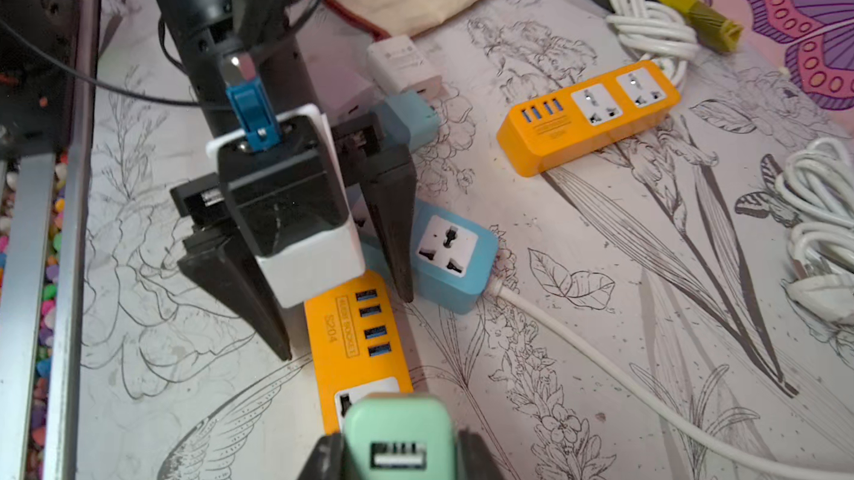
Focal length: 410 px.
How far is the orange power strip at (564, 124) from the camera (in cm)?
37.1
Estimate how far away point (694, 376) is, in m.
0.27
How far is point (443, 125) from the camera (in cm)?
36.6
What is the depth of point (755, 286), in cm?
31.6
